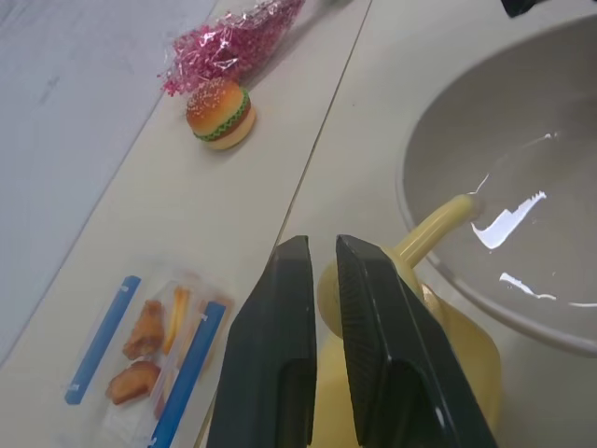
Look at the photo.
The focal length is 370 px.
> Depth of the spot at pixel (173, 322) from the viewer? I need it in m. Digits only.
0.328
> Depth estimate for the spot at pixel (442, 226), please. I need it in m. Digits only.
0.119
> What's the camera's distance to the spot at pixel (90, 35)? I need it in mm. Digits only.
579
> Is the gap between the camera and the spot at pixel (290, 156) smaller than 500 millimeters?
Yes
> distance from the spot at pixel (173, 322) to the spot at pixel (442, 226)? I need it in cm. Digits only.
27.5
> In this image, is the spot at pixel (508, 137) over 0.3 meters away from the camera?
No
